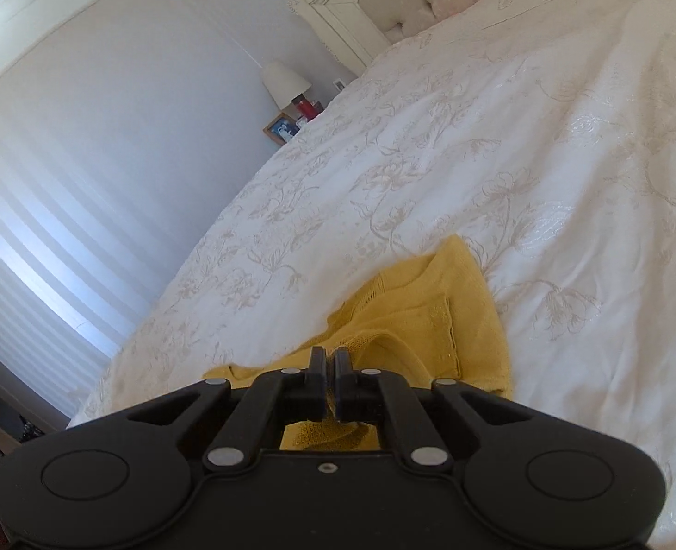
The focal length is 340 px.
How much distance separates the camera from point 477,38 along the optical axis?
553 millimetres

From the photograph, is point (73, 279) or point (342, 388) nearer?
point (342, 388)

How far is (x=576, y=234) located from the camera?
20.8cm

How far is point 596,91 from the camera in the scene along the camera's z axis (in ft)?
0.82

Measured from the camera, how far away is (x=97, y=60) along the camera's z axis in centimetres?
117.0

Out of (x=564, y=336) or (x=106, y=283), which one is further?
(x=106, y=283)

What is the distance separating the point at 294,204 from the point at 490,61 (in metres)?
0.42

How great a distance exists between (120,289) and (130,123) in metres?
0.80

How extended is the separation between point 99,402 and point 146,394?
0.27m

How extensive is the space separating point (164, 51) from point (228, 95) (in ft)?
1.51

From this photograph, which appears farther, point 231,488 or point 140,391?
point 140,391

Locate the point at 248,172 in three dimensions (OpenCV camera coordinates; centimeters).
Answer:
(-46.0, -52.9, 168.1)

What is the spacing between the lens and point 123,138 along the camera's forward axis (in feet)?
4.31

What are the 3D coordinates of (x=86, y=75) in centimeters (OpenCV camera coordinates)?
(-124.2, -99.4, 115.1)

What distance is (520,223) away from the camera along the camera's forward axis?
0.826 ft

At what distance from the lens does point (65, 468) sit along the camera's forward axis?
0.133ft

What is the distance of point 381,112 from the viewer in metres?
0.64
